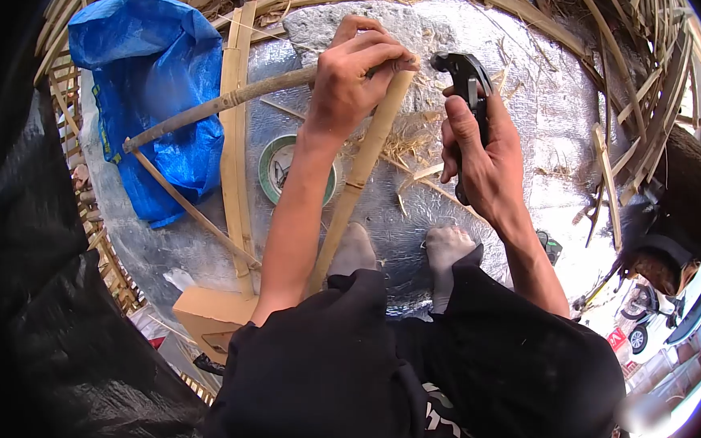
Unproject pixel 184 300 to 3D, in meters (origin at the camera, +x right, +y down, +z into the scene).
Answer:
(-0.443, 0.219, 0.522)

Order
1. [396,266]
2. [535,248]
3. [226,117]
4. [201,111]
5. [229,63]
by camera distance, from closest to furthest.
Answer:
[535,248] → [201,111] → [229,63] → [226,117] → [396,266]

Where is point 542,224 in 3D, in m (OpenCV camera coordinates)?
(0.407, 0.016, 0.408)

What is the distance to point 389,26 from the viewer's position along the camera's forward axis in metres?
0.22

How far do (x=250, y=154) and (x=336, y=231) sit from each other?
208mm

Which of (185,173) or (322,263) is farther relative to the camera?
(322,263)

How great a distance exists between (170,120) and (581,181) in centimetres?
78.2

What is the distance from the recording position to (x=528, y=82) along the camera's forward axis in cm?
28.6

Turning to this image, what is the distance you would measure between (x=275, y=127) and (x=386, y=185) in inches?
8.17

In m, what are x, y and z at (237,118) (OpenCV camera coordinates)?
(-0.190, -0.164, 0.357)

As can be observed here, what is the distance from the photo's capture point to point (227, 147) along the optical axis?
36.8 centimetres

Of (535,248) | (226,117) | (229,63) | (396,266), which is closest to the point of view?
(535,248)

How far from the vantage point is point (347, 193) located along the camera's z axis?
336mm

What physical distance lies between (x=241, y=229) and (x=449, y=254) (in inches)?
15.63

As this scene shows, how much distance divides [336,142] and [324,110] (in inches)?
1.59

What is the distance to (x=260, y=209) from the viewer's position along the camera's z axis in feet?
1.49

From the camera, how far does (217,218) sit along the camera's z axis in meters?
0.47

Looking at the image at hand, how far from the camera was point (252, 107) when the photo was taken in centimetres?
36.2

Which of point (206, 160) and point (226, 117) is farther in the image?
point (226, 117)

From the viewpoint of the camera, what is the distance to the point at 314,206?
29.3 cm

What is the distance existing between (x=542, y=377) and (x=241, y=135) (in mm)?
486

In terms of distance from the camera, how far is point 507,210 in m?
0.19

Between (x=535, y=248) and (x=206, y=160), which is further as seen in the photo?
(x=206, y=160)
